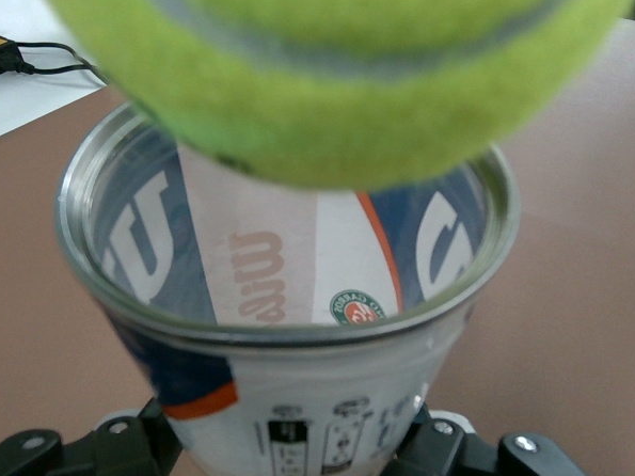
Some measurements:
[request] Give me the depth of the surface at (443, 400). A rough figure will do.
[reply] 259 mm.
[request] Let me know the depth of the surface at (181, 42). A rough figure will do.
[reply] 79 mm.
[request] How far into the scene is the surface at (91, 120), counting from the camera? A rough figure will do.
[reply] 464 mm.
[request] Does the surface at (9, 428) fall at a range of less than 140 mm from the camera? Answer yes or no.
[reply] No.
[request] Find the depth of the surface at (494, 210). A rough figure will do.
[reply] 103 mm.
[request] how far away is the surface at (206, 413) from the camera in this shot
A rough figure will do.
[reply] 83 mm.
